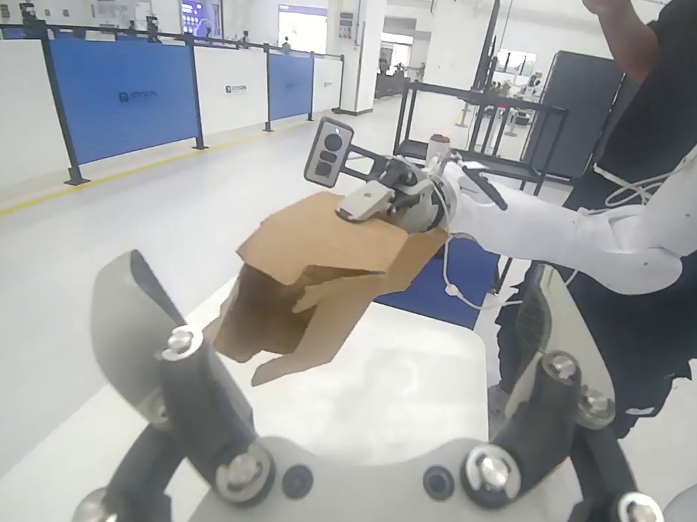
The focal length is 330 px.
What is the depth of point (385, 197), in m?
0.261
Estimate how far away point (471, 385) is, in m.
0.606
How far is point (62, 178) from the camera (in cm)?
257.3
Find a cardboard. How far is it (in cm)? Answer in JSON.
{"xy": [314, 269], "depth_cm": 17.5}
